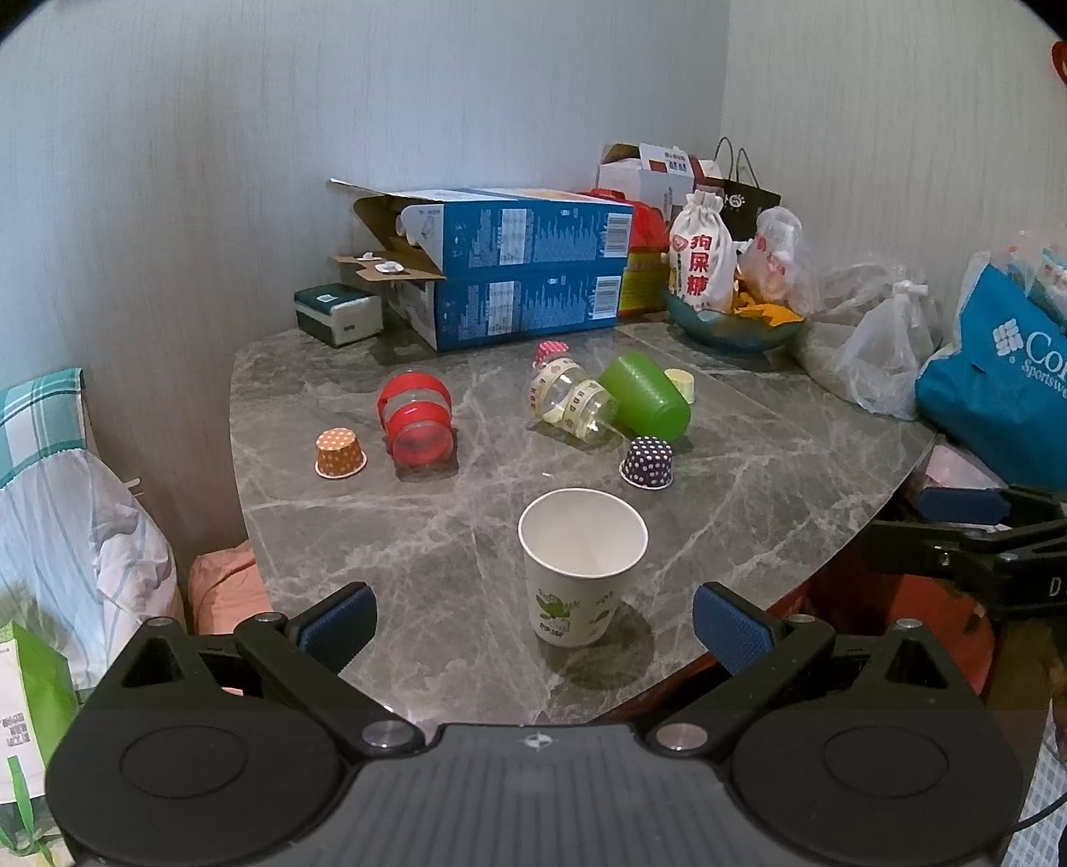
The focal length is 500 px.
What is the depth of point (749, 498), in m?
0.432
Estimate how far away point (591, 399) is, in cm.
46.2
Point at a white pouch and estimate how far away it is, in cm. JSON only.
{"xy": [701, 257], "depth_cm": 65.9}
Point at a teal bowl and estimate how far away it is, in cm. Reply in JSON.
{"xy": [727, 332], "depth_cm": 68.0}
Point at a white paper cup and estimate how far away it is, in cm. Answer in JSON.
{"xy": [583, 540], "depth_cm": 30.3}
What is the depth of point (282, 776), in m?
0.046
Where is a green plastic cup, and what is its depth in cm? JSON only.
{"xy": [653, 407], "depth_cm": 46.4}
